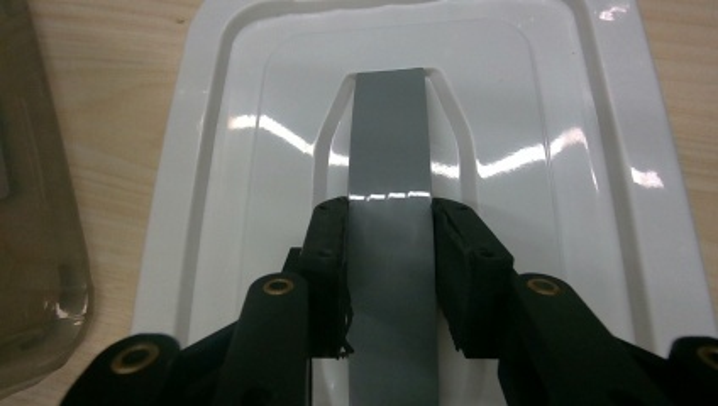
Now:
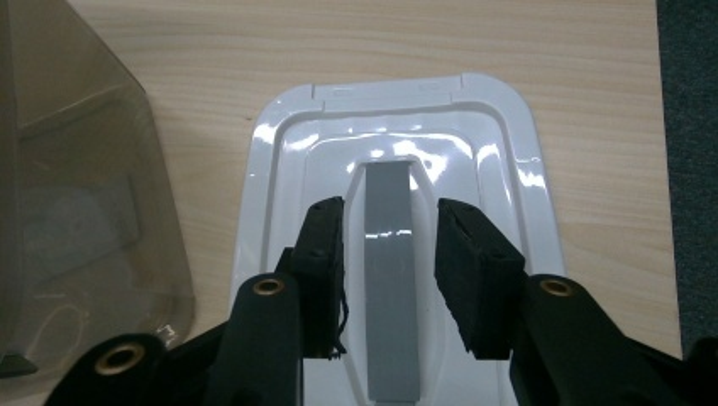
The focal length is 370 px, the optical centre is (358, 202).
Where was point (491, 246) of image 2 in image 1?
on the gripper
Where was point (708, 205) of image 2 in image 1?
out of view
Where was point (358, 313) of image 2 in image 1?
hidden
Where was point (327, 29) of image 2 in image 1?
out of view
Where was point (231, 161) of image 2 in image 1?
[151, 80]
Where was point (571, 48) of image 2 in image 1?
out of view
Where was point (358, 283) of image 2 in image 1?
hidden
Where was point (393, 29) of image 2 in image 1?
out of view
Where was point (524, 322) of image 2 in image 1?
on the gripper
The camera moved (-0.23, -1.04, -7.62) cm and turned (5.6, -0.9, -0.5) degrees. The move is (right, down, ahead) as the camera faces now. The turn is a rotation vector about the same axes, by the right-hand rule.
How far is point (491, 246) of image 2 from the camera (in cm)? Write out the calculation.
In image 1: it moves with the camera, so can't triangulate
Depth ≈ 7.5 cm
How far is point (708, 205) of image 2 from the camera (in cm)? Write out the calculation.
In image 1: out of view, so can't triangulate
Depth ≈ 74.6 cm
